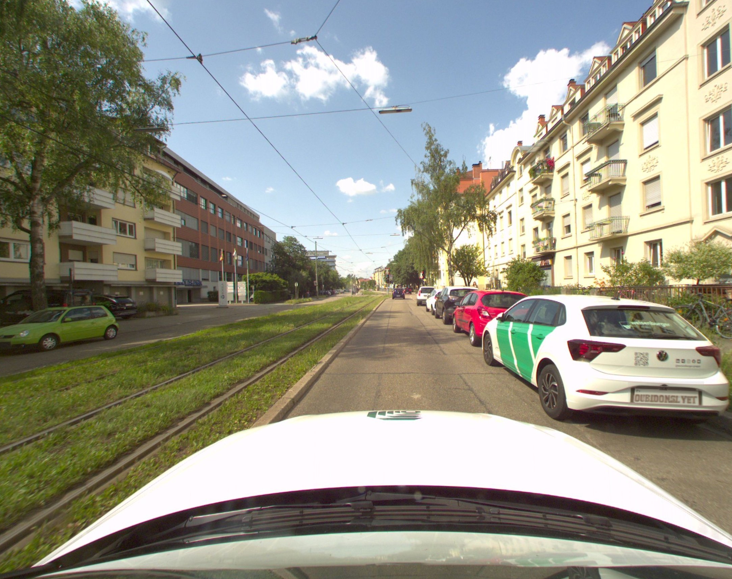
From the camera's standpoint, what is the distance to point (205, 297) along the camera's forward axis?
196ft

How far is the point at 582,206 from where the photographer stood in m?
22.3

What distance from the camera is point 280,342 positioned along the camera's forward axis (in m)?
9.58

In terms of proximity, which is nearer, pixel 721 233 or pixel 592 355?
pixel 592 355

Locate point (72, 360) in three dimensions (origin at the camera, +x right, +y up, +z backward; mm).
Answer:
(-7074, -1714, -8528)

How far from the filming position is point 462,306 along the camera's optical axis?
995 cm

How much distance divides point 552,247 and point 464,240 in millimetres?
22333

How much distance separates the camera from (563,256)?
25.2 m

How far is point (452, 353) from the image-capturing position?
24.3ft

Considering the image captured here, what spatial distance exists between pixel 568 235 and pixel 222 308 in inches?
1316

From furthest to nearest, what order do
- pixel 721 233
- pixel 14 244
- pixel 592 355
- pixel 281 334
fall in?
pixel 14 244, pixel 721 233, pixel 281 334, pixel 592 355

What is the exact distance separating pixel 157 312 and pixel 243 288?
18.2 meters

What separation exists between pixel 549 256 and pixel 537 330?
2687 cm

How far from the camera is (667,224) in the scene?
15005mm

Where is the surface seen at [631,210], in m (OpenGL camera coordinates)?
(15.24, 4.46, -17.57)

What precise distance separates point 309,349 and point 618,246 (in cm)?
2042

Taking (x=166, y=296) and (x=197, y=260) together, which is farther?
(x=197, y=260)

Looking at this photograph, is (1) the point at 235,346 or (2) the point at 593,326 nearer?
(2) the point at 593,326

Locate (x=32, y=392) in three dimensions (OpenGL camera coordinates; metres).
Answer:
(-5.38, -1.64, -5.75)

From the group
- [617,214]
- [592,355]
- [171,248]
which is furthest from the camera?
[171,248]

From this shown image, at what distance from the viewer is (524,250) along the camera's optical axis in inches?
1320

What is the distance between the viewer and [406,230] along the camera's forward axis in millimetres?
24282

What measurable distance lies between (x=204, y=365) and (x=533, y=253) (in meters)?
31.4
